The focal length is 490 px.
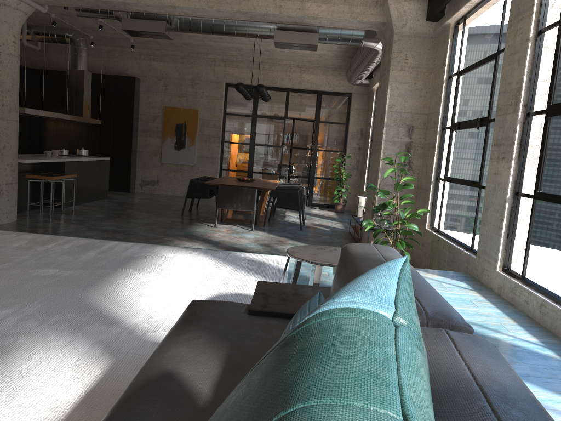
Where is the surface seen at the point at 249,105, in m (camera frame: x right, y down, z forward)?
(-0.84, -2.84, 13.14)

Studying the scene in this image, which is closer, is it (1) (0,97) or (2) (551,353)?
(2) (551,353)

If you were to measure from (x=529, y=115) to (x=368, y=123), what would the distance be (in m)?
8.75

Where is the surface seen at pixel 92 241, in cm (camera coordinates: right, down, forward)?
(-175, 29, 452)

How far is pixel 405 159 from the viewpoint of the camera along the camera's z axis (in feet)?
18.6

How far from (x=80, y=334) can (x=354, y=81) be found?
9.99 metres

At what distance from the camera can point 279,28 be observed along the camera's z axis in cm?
749

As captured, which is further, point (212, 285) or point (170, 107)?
point (170, 107)

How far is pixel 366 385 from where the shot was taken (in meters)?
0.45

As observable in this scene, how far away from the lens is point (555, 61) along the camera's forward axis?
11.3 feet

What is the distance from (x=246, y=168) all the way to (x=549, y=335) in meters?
10.8

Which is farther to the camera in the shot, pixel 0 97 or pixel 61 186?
pixel 61 186

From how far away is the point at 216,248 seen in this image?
22.6ft

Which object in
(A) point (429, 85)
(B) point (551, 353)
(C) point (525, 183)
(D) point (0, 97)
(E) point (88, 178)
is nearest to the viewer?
(B) point (551, 353)

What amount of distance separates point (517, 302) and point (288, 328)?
2946mm

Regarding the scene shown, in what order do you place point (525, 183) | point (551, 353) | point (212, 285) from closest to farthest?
point (551, 353) < point (212, 285) < point (525, 183)

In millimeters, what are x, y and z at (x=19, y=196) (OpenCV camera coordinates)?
(-4480, -240, 8338)

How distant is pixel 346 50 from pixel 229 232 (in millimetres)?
5272

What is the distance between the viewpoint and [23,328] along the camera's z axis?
95.1 inches

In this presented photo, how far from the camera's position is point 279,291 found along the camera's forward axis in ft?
6.82

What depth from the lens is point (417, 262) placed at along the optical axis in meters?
6.44

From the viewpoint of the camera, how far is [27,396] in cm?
181

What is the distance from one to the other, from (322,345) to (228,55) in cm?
1296
